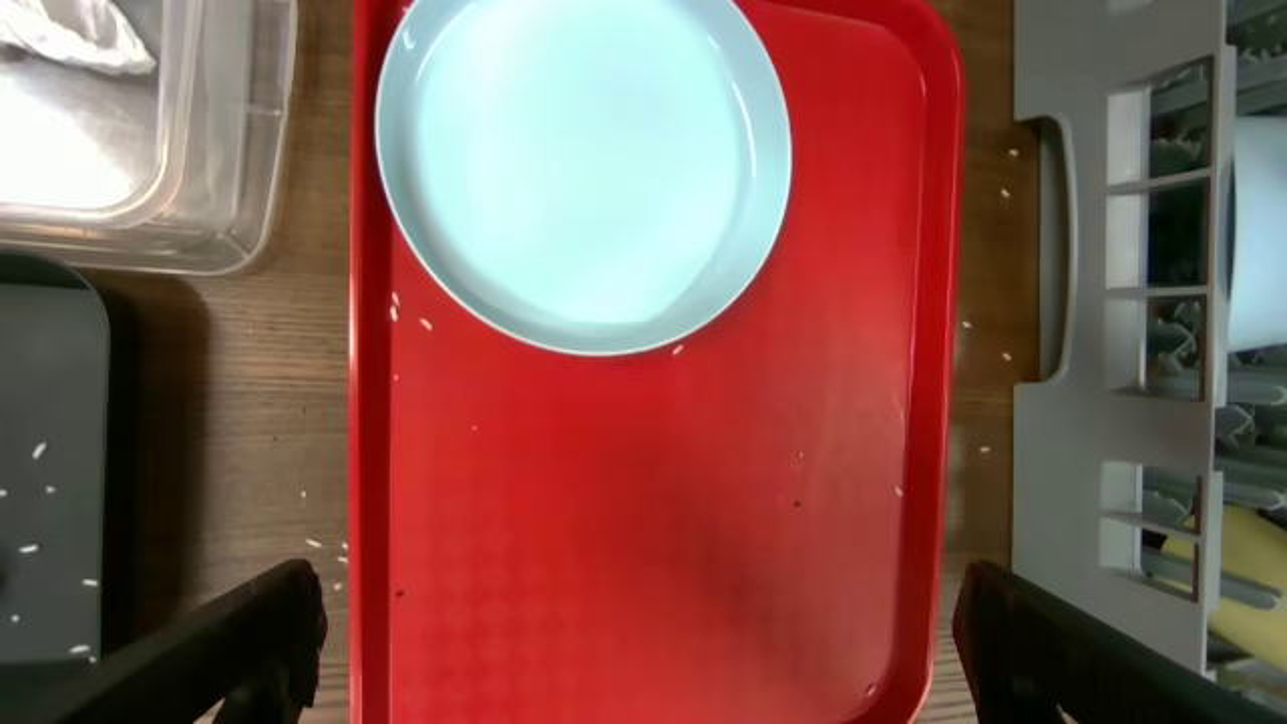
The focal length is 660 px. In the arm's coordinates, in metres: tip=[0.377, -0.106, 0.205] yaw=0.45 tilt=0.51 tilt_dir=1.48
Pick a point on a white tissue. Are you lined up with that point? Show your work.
White tissue: pixel (73, 31)
Spot straight below the gripper: (513, 424)
Error right in the picture ≈ -0.155 m
Error up in the picture ≈ 0.145 m
Picture right, in the arm's axes = (cos(yaw), sin(yaw)) = (cos(0.45), sin(0.45)) = (0.900, 0.435)
Picture up, in the arm's axes = (-sin(yaw), cos(yaw)) = (-0.435, 0.900)
Move = error right · picture right + error up · picture up = -0.155 · (0.900, 0.435) + 0.145 · (-0.435, 0.900) = (-0.203, 0.063) m
Goal = tip + move = (0.377, -0.106) + (-0.203, 0.063) = (0.174, -0.043) m
Length of the move = √((-0.203)² + 0.063²) = 0.213 m
Lined up (within 0.02 m)? 0.213 ≥ 0.02, so no
